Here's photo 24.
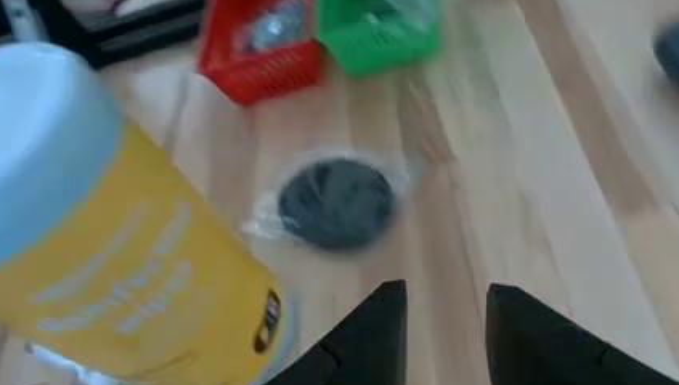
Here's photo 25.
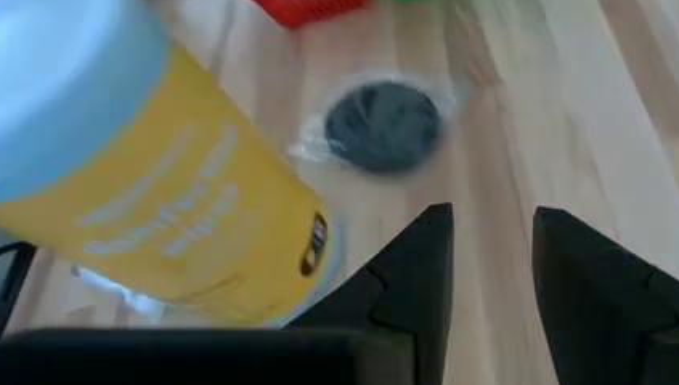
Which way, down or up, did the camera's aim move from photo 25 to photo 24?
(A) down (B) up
B
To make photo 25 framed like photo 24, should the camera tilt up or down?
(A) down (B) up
B
